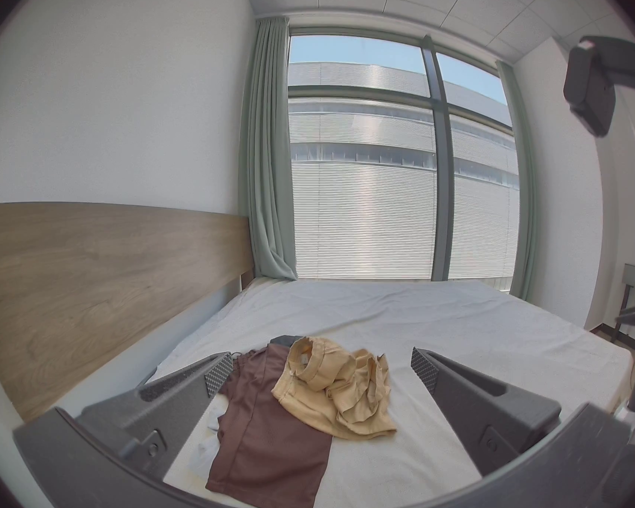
[request] Please tell me the depth of the point at column 360, row 253 as seen from the camera. Measure in centimetres.
[reply] 157
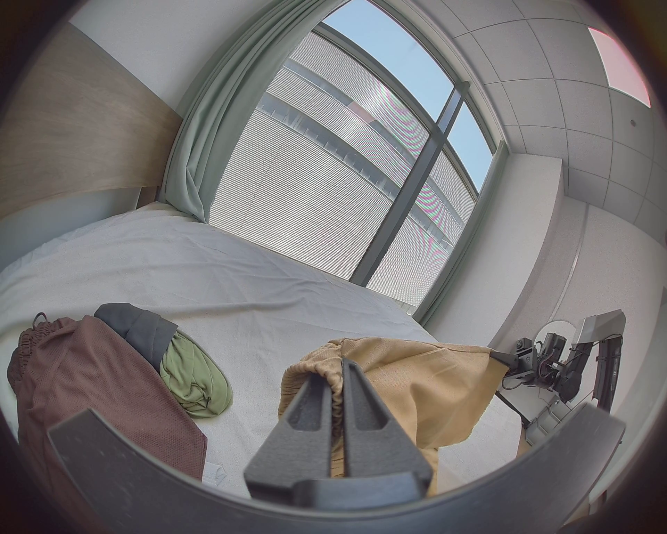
[request] Please tell me the depth of the point at column 379, row 118 as seen from the camera. Measure in centimetres.
[reply] 115
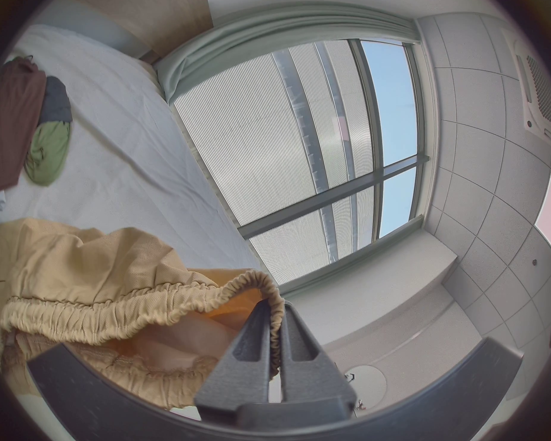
[request] Please tell me the depth of the point at column 349, row 205 as seen from the camera. Measure in centimetres.
[reply] 164
